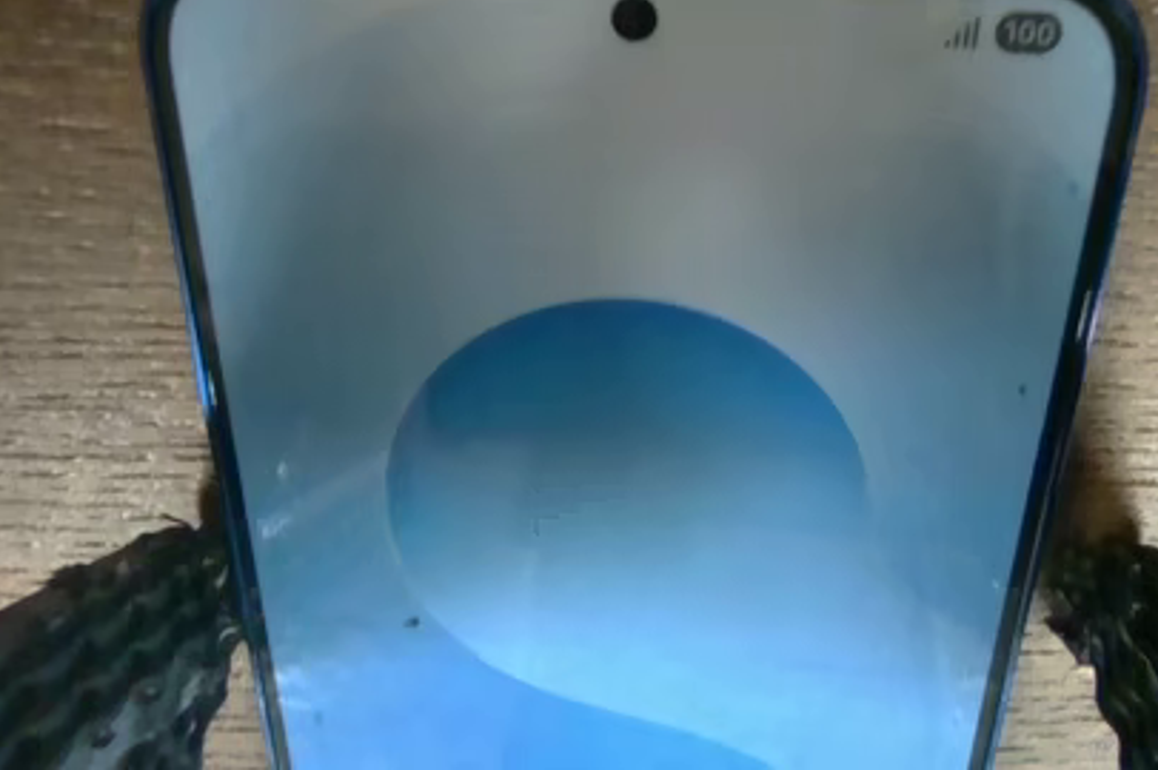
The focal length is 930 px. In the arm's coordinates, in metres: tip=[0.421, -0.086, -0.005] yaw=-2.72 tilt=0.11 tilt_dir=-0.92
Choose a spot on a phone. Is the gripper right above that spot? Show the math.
Phone: pixel (648, 209)
Going straight down, the gripper lands at: (669, 586)
Error right in the picture ≈ -0.002 m
Error up in the picture ≈ 0.042 m
Picture right, in the arm's axes = (cos(yaw), sin(yaw)) = (cos(-2.72), sin(-2.72)) = (-0.912, -0.409)
Picture up, in the arm's axes = (-sin(yaw), cos(yaw)) = (0.409, -0.912)
Move = error right · picture right + error up · picture up = -0.002 · (-0.912, -0.409) + 0.042 · (0.409, -0.912) = (0.019, -0.037) m
Goal = tip + move = (0.421, -0.086) + (0.019, -0.037) = (0.440, -0.123) m
Length of the move = √(0.019² + (-0.037)²) = 0.042 m
Lined up (within 0.02 m)? 0.042 ≥ 0.02, so no
